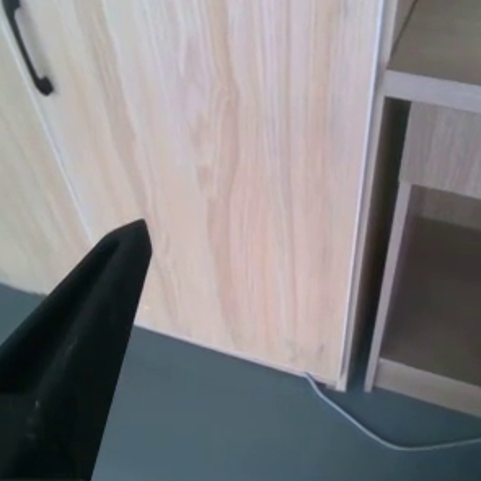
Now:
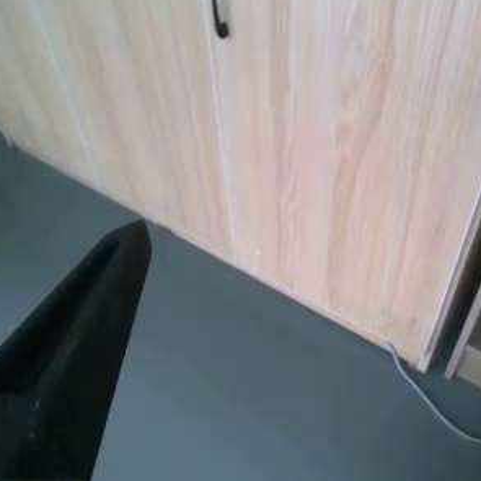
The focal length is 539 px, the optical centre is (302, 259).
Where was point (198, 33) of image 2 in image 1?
[18, 92]
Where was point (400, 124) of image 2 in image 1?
[261, 161]
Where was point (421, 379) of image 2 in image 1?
[342, 399]
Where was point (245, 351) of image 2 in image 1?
[154, 413]
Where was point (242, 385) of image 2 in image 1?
[157, 452]
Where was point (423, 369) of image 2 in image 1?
[342, 388]
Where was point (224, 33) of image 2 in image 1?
[47, 89]
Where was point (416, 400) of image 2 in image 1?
[342, 422]
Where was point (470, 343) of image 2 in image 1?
[382, 355]
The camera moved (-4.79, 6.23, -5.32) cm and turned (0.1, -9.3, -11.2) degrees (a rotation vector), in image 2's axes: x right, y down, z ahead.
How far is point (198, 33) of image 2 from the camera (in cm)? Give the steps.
In image 1: (18, 92)
Lens distortion: small
Without the rotation = (18, 92) rotated by (-0.1, 9.3, 11.2) degrees = (156, 63)
Shift in x = 156 - 198 = -42 px
Pixels from centre = 156 - 302 = -146 px
Depth = (focal length × move right - pixels from centre × move ahead) / shift = (539 × (-4.79) - (-146) × (-5.32)) / (-42) = (-2581.81 - 776.72) / (-42) = -3358.53 / (-42) = 80.0 cm
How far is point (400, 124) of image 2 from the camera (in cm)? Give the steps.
In image 1: (261, 161)
Lens distortion: small
Without the rotation = (261, 161) rotated by (-0.1, 9.3, 11.2) degrees = (368, 164)
Shift in y = 164 - 124 = 40 px
Pixels from centre = 164 - 259 = -95 px
Depth = (focal length × move down - pixels from centre × move ahead) / shift = (539 × 6.23 - (-95) × (-5.32)) / 40 = (3357.97 - 505.4) / 40 = 2852.57 / 40 = 71.3 cm
